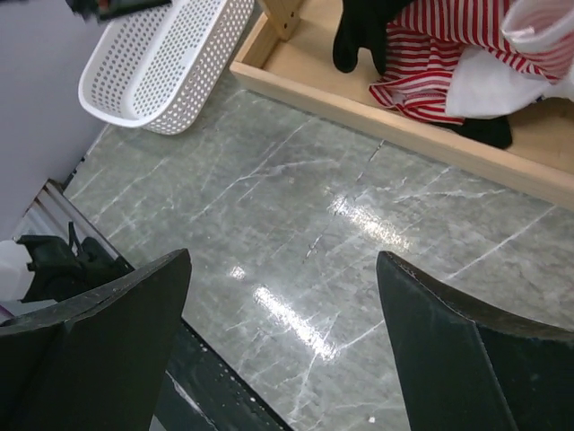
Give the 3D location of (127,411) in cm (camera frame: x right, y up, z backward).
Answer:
(-4.5, -5.4, -9.4)

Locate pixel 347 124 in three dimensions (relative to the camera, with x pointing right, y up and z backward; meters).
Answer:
(0.075, 0.125, -0.492)

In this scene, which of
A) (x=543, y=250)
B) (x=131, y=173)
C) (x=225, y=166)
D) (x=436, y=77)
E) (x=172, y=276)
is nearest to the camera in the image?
(x=172, y=276)

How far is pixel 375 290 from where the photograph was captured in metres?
0.428

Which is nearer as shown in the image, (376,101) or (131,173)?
(376,101)

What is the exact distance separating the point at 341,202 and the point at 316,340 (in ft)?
0.592

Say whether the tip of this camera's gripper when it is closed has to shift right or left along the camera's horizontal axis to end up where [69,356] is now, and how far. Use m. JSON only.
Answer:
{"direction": "left", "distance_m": 0.040}

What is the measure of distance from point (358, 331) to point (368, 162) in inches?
8.61

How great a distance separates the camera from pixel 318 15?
564 mm

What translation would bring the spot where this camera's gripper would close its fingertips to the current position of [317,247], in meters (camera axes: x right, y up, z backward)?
(0.037, -0.026, -0.320)

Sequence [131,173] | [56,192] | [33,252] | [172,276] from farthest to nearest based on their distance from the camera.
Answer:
[56,192], [131,173], [33,252], [172,276]

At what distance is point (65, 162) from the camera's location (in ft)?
2.385

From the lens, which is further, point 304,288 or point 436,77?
point 304,288

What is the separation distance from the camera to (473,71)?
0.386 meters

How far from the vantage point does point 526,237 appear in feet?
1.259

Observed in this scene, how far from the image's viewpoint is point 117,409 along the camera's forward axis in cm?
8.9

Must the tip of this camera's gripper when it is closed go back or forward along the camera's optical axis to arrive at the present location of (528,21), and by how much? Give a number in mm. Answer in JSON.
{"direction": "forward", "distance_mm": 54}

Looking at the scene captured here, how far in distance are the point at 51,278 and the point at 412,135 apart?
494 mm

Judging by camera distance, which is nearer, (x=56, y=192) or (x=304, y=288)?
(x=304, y=288)

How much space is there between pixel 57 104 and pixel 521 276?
0.800 m

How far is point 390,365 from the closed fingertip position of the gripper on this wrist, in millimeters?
317

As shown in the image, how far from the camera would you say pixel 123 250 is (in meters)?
0.595

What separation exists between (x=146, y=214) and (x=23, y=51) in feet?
1.111

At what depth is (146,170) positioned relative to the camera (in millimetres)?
624

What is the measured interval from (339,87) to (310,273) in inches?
10.68

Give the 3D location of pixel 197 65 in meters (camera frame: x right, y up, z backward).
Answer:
(-0.147, 0.226, -0.538)

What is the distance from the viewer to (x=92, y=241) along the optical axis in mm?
622
